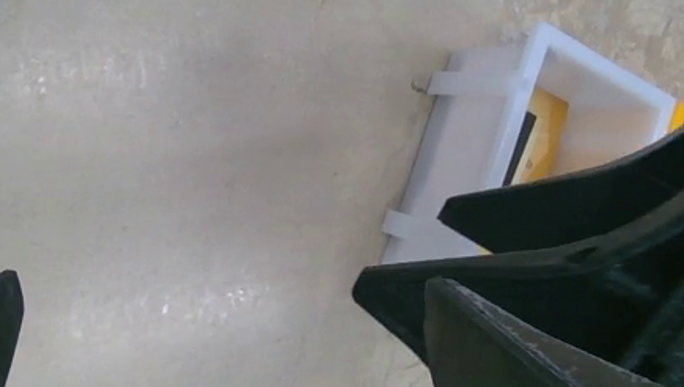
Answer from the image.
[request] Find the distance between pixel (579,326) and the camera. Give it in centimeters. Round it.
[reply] Pixel (579,326) sits about 20 centimeters away.
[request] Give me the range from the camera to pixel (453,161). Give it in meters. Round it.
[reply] Maybe 0.41 meters.
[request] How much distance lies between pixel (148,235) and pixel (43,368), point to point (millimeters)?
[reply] About 86 millimeters.
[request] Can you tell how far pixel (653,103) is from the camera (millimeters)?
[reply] It's about 427 millimeters away.
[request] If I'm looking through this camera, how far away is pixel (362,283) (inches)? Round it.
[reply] Close to 9 inches.
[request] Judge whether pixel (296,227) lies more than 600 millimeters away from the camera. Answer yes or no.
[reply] No
